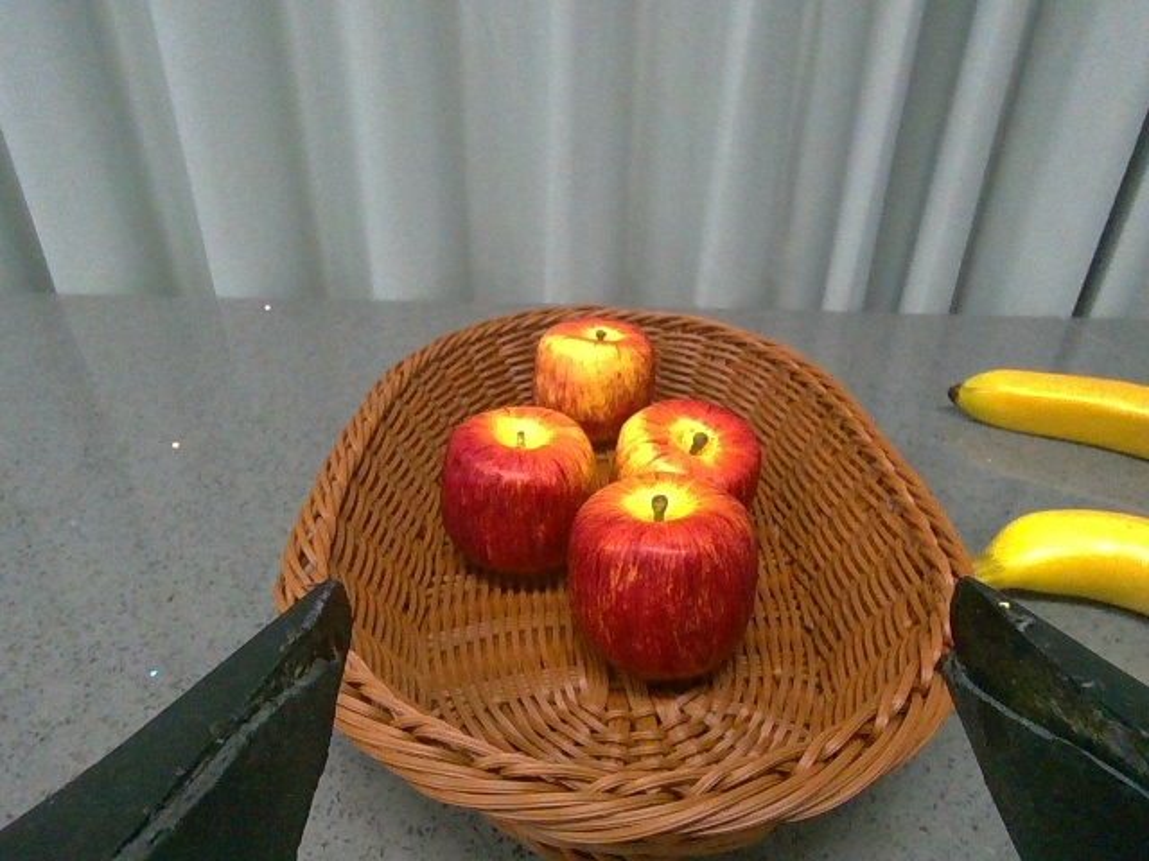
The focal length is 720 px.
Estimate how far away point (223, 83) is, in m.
0.587
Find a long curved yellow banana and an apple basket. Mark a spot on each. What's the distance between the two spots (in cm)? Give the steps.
Long curved yellow banana: pixel (1096, 411), depth ≈ 43.8 cm
Apple basket: pixel (476, 695), depth ≈ 25.9 cm
Gap across the image ≈ 37.4 cm
Depth gap = 43.8 - 25.9 = 17.9 cm
Distance = √(gap across the image² + depth gap²) = √(37.4² + 17.9²) = 41.5 cm
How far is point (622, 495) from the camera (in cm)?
25.5
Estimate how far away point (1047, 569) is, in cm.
31.6
